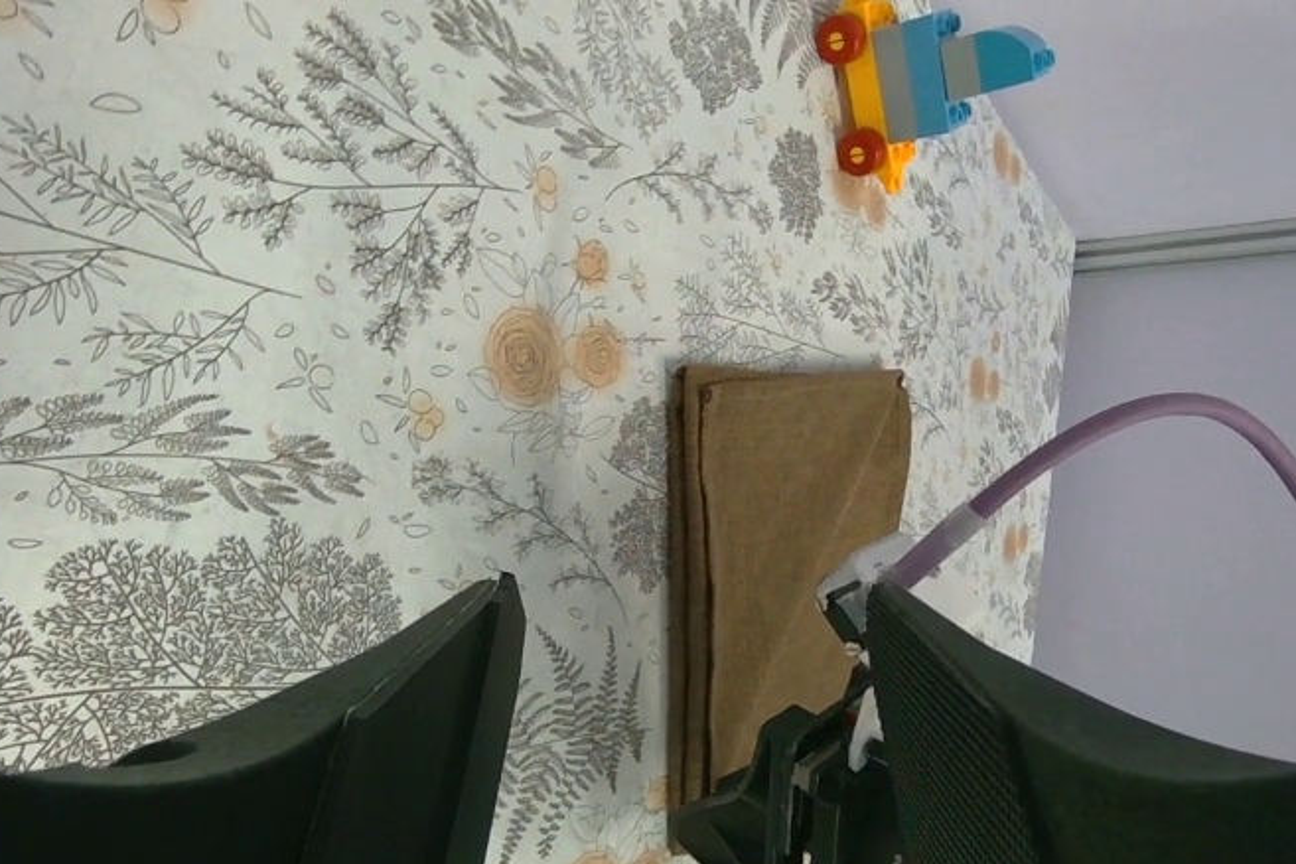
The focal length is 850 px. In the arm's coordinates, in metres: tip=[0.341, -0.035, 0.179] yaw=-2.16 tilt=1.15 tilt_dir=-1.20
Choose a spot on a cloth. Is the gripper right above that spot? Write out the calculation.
Cloth: pixel (792, 468)
Where the gripper would land: (247, 532)
Error right in the image ≈ 0.290 m
Error up in the image ≈ 0.017 m
Image right, in the arm's axes = (cos(yaw), sin(yaw)) = (cos(-2.16), sin(-2.16)) = (-0.556, -0.831)
Image up, in the arm's axes = (-sin(yaw), cos(yaw)) = (0.831, -0.556)
Move = error right × image right + error up × image up = 0.290 × (-0.556, -0.831) + 0.017 × (0.831, -0.556) = (-0.147, -0.250) m
Target = tip + move = (0.341, -0.035) + (-0.147, -0.250) = (0.194, -0.285) m
Length of the move = √((-0.147)² + (-0.250)²) = 0.290 m
Lined up (within 0.02 m)? 0.290 ≥ 0.02, so no
